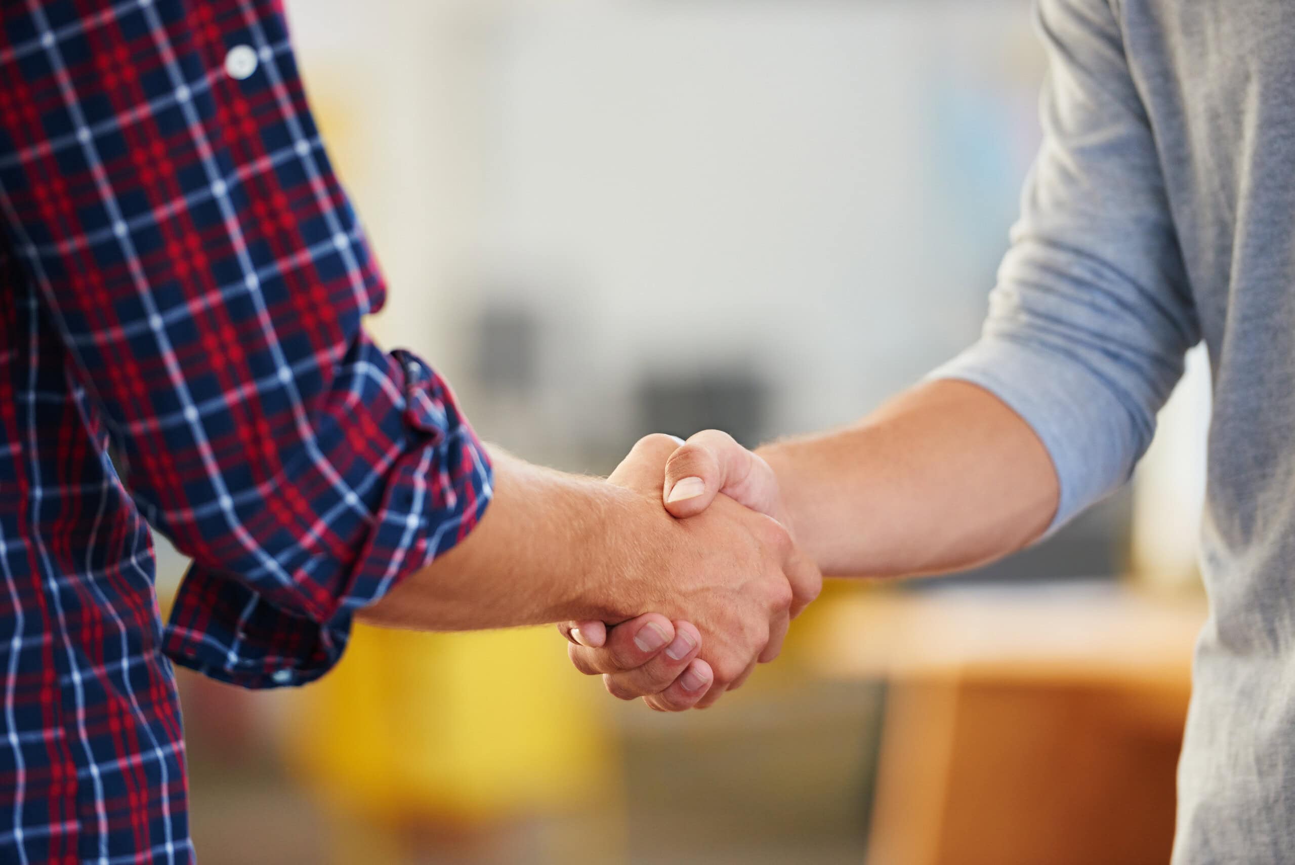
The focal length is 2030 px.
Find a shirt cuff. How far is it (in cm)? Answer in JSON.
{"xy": [385, 560], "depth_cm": 97.3}
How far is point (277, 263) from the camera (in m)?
0.949
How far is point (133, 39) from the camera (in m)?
0.920
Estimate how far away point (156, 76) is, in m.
0.922
